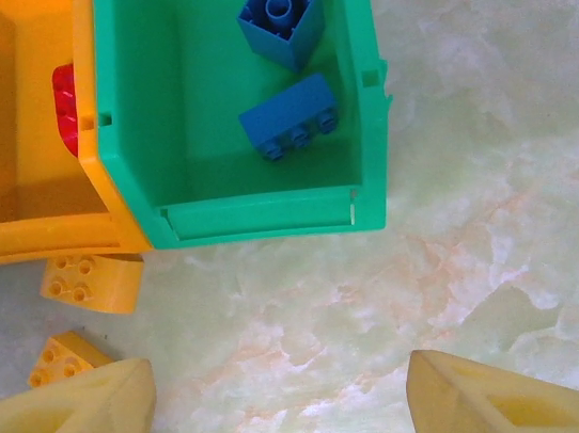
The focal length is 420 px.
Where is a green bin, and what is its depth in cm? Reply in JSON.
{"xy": [180, 73], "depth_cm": 25.4}
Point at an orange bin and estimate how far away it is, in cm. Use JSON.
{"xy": [11, 199], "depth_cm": 26.8}
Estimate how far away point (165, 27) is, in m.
0.239
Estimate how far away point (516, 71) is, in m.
0.223
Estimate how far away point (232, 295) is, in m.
0.244
